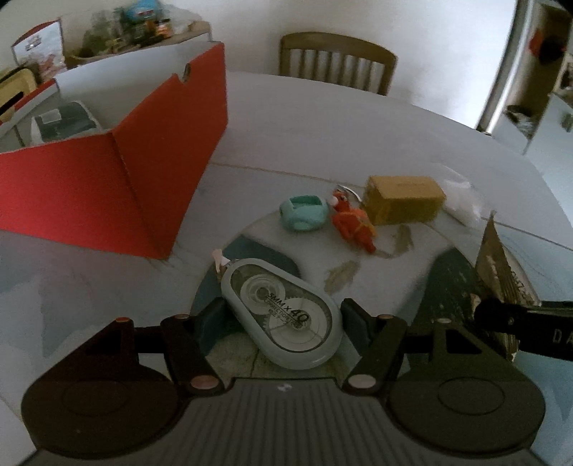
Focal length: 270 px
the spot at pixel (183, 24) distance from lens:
29.1 inches.
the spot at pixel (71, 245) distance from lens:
7.2 inches.
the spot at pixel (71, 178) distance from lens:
4.6 inches.
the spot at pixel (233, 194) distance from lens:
9.0 inches.
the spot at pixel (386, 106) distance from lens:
15.2 inches.
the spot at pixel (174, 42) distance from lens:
26.0 inches.
